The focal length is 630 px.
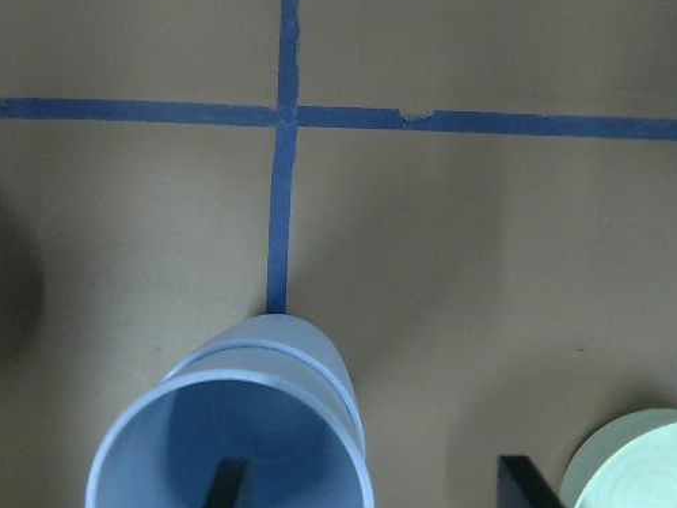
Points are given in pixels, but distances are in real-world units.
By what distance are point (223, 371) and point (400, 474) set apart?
7.25 inches

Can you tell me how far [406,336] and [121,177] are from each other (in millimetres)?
162

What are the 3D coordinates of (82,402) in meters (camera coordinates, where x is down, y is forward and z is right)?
(0.077, 0.322, -0.132)

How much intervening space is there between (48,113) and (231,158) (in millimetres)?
92

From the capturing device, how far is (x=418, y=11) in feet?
0.98

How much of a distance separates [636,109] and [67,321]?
298 millimetres

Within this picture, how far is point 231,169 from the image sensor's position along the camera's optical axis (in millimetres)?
309

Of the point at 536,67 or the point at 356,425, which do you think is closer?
the point at 356,425

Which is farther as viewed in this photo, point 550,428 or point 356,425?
point 550,428

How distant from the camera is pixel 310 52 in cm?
30.2

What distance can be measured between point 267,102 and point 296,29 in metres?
0.04

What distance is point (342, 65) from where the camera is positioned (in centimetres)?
30.3

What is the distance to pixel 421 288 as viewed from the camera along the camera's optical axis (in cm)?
31.4

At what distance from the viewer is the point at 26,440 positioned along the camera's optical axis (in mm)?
325

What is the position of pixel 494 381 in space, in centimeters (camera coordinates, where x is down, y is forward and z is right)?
(6.4, 31.8, 7.8)

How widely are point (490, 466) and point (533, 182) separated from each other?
145 mm

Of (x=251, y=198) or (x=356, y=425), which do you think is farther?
(x=251, y=198)

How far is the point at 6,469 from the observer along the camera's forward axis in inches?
12.86

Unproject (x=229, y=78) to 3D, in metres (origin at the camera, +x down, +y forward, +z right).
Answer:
(-0.085, 0.304, -0.052)

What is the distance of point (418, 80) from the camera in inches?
11.94

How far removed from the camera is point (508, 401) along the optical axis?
12.57 inches
